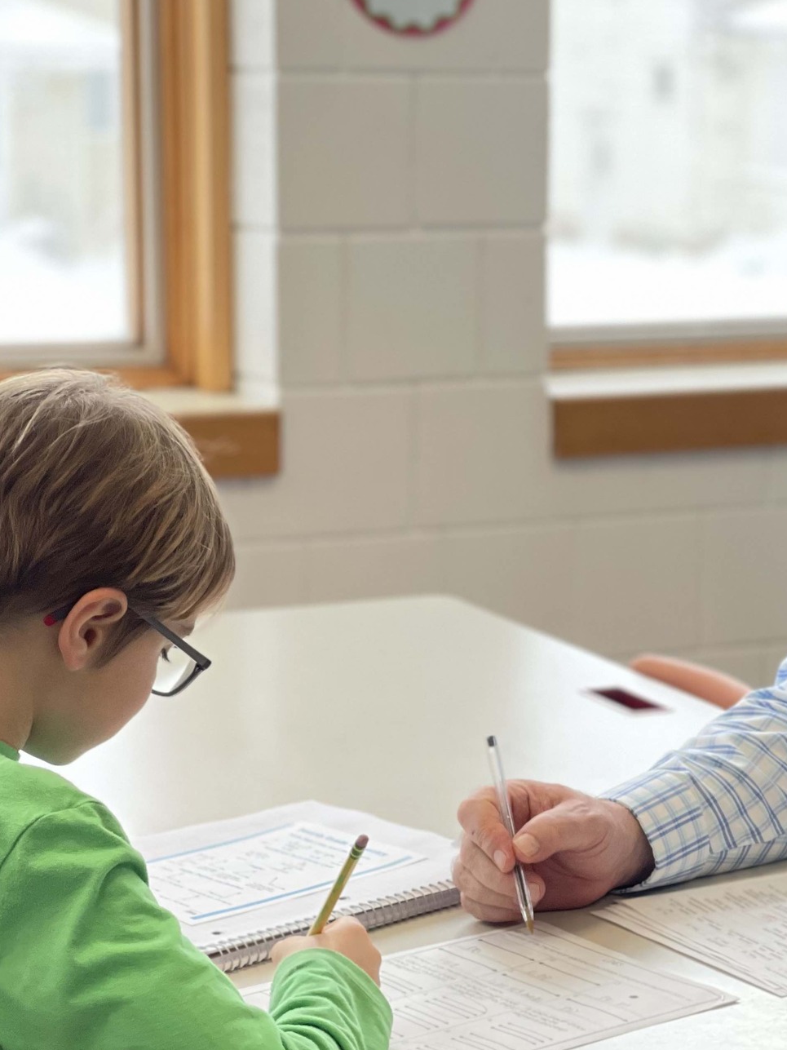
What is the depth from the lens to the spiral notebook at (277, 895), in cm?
311.3
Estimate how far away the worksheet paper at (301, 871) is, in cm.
312.2
